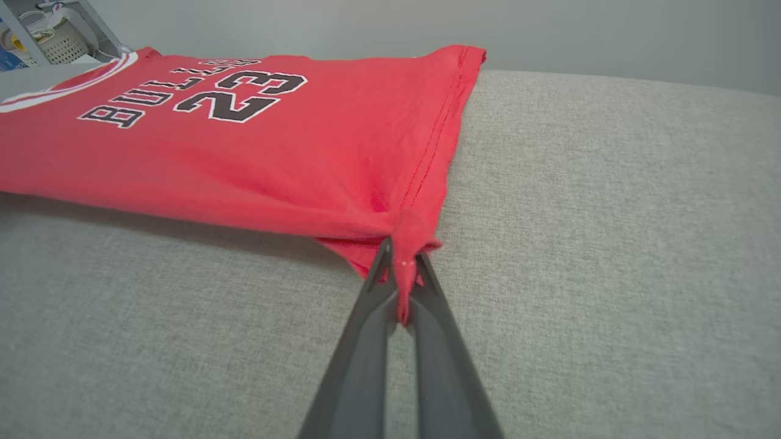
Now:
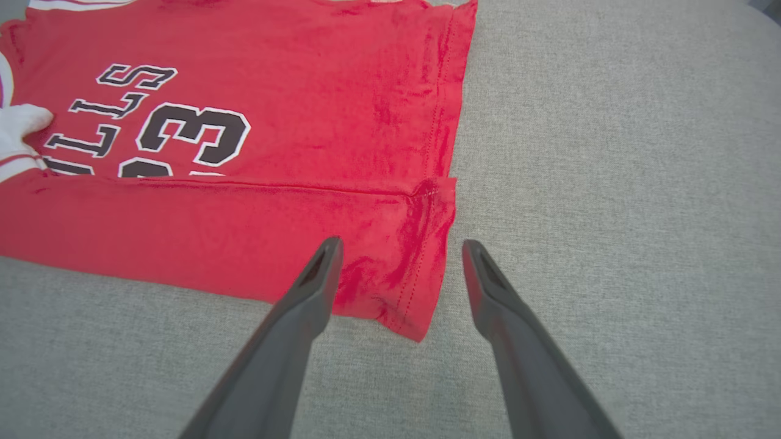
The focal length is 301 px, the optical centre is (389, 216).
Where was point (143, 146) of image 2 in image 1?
moved
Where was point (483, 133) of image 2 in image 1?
[526, 299]
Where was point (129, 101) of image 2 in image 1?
moved
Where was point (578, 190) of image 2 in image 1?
[677, 409]
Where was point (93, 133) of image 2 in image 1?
moved
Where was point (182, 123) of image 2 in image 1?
moved
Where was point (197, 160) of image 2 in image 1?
moved
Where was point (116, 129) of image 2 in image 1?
moved
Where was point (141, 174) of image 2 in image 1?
moved
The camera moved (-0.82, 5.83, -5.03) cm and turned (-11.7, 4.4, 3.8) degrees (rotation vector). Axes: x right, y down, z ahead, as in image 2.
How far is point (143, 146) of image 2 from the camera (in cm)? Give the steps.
Match in image 1: it moved, so can't triangulate
Depth ≈ 19.6 cm
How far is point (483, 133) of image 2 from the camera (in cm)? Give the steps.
Match in image 1: (526, 299)
Lens distortion: small
Without the rotation = (526, 299) rotated by (11.7, -4.4, -3.8) degrees = (498, 226)
Shift in y = 226 - 133 = 93 px
Pixels from centre = 226 - 216 = 10 px
Depth = (focal length · move down - pixels from centre · move ahead) / shift = (301 · 5.83 - 10 · (-5.03)) / 93 = (1754.83 - (-50.3)) / 93 = 1805.13 / 93 = 19.4 cm
